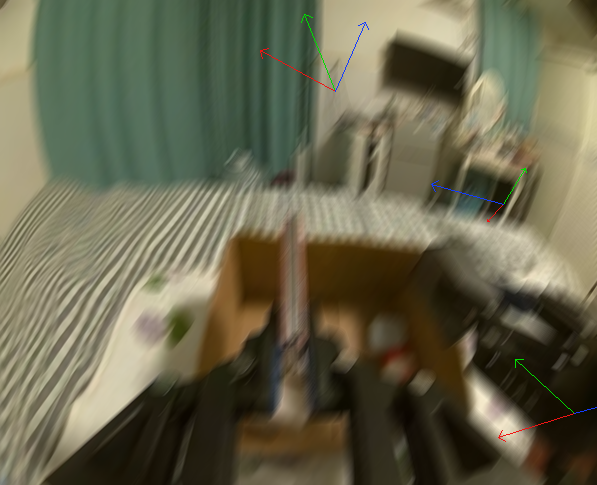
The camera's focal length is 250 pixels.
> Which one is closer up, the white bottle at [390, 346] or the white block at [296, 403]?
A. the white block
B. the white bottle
A
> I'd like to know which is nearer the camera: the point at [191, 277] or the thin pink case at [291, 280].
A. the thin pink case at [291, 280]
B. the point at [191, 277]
A
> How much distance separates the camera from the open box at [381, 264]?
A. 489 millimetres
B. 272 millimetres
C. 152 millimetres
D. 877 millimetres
B
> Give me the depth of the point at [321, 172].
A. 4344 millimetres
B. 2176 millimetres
B
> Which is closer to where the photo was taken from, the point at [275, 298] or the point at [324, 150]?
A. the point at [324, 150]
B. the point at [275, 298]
B
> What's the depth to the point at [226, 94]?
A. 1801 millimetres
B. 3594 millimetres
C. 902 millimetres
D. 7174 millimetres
A
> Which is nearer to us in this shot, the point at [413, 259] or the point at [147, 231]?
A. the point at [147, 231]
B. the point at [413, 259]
B
